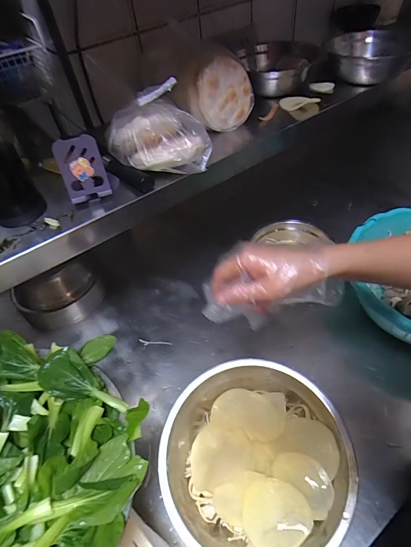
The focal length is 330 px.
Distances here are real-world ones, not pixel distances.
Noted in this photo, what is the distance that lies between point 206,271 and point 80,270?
0.34 metres

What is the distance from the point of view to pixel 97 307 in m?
0.73

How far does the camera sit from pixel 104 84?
1.693 feet

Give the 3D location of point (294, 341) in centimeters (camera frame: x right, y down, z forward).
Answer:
(16.9, 13.0, 62.2)

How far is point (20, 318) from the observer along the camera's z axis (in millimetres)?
730

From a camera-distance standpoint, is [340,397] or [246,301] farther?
[340,397]

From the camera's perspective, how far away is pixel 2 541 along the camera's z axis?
0.900 ft

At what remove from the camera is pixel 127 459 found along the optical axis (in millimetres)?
324

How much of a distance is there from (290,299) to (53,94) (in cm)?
75.5

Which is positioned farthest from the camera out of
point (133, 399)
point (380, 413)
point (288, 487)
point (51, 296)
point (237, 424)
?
point (51, 296)

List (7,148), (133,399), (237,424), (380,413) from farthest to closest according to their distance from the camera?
(133,399)
(380,413)
(7,148)
(237,424)

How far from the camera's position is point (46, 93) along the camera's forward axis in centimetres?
76.4

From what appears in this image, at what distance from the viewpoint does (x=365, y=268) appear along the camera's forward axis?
36.2 centimetres

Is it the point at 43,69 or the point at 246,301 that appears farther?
the point at 43,69

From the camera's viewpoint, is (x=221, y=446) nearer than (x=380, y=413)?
Yes

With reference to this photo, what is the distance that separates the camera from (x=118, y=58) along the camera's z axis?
0.58 metres

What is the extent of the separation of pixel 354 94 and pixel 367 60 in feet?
0.20

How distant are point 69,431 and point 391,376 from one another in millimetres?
507

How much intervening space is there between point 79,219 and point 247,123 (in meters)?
0.34

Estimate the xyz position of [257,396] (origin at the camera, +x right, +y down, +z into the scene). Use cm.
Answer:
(6.3, 15.0, 39.9)

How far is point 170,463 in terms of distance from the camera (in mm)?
361

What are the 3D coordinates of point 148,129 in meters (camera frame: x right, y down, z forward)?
(-0.083, -0.209, 0.474)

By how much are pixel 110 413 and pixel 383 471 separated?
39.2 centimetres
